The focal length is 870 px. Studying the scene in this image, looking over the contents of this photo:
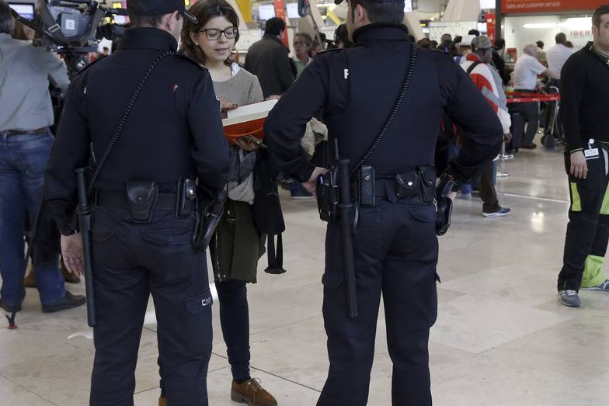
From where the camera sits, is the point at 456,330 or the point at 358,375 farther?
the point at 456,330

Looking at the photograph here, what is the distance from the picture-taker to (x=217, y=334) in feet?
16.2

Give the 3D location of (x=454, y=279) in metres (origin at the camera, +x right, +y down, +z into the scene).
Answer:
(1.06, 0.54, 6.07)

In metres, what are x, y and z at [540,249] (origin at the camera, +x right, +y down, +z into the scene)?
(1.90, 0.37, 6.93)

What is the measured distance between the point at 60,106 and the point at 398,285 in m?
3.32

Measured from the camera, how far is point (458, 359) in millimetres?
4448

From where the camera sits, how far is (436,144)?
3263mm

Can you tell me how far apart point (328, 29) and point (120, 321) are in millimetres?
30705

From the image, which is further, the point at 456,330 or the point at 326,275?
the point at 456,330

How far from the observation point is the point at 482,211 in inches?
340

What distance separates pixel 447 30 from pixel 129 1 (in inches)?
760

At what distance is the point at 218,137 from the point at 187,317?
61 centimetres

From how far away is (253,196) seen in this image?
355cm

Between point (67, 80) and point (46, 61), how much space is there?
163 mm

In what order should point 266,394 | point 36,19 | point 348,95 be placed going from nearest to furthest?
point 348,95, point 266,394, point 36,19

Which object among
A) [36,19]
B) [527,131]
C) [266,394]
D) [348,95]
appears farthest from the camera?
[527,131]

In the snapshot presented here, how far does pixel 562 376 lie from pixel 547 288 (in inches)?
66.6

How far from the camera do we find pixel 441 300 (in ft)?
18.3

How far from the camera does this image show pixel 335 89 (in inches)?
113

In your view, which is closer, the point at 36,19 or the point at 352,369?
the point at 352,369

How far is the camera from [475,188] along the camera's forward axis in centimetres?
959

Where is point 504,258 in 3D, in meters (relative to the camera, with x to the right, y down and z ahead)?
(1.54, 0.43, 6.65)

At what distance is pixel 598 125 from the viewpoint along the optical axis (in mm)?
5202
